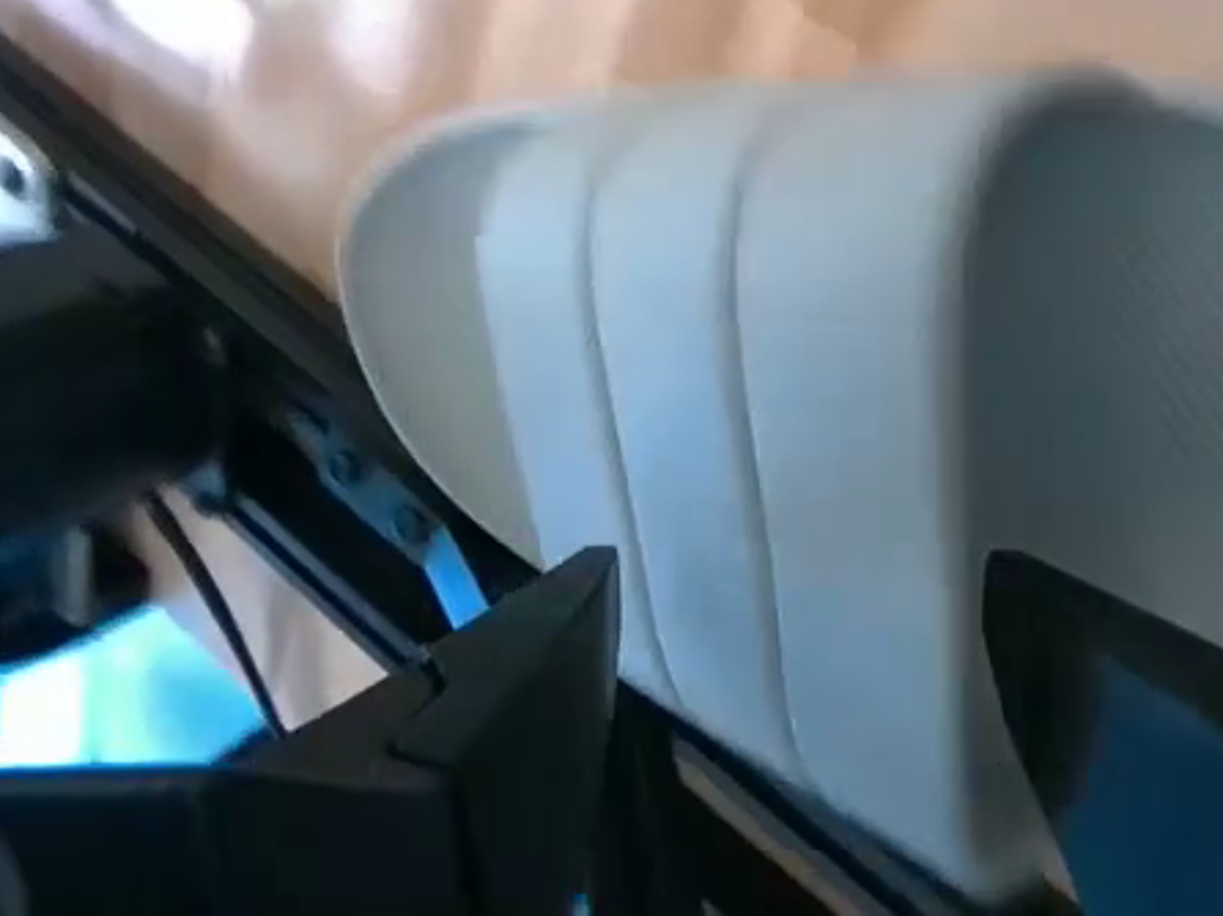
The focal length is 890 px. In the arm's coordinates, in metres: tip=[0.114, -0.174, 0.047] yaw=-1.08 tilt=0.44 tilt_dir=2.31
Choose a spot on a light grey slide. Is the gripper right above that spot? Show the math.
Light grey slide: at (810, 338)
Where the gripper would land: (805, 585)
Offset right in the picture ≈ 0.001 m
Offset up in the picture ≈ 0.034 m
Picture right, in the arm's axes = (cos(yaw), sin(yaw)) = (cos(-1.08), sin(-1.08)) = (0.471, -0.882)
Picture up, in the arm's axes = (-sin(yaw), cos(yaw)) = (0.882, 0.471)
Move = offset right × picture right + offset up × picture up = 0.001 × (0.471, -0.882) + 0.034 × (0.882, 0.471) = (0.030, 0.015) m
New position = tip + move = (0.114, -0.174) + (0.030, 0.015) = (0.144, -0.159) m
Length of the move = √(0.030² + 0.015²) = 0.034 m
Lined up (within 0.02 m)? 0.034 ≥ 0.02, so no
